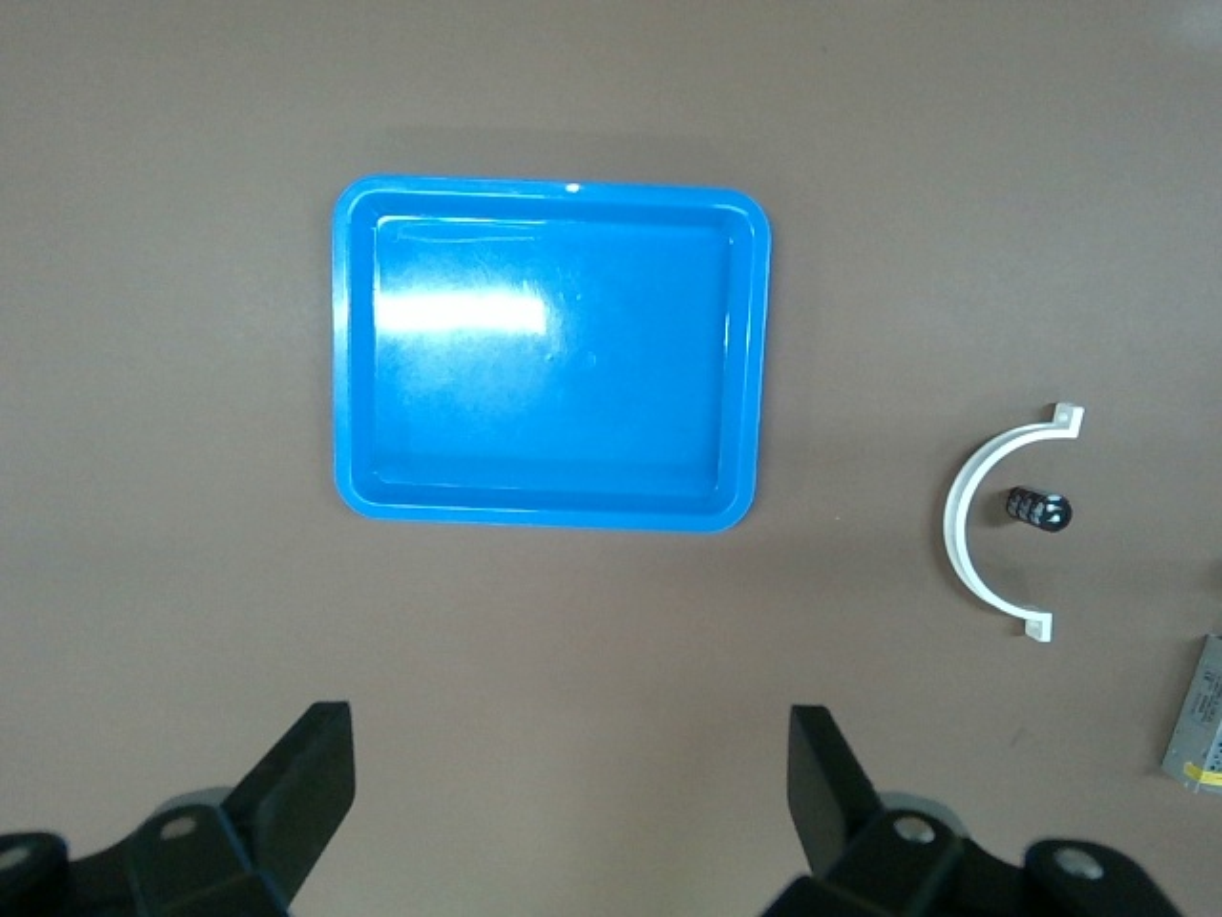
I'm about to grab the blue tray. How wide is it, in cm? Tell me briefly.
Looks like 33.1 centimeters.
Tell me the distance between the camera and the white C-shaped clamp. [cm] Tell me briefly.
Estimated at 59.2 centimeters.
